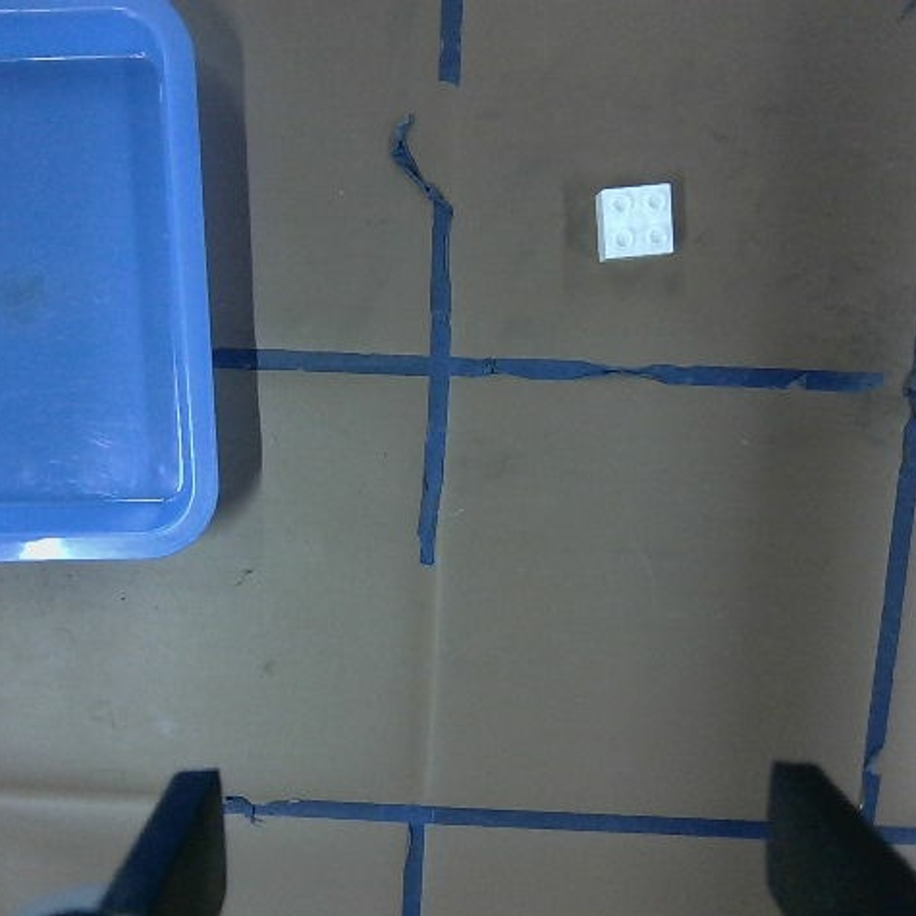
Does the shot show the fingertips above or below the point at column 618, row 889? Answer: In the shot, the fingertips are above the point at column 618, row 889.
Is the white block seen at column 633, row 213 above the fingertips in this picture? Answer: Yes.
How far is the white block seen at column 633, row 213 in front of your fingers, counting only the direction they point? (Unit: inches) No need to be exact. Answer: I'd say 10in.
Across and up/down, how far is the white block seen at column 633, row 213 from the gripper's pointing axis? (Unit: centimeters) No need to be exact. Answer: The gripper should go 8cm to the right and 15cm up.
